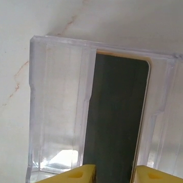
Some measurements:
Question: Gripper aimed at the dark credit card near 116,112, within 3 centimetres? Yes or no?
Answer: Yes.

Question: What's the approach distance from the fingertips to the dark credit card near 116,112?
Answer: Roughly 3 centimetres.

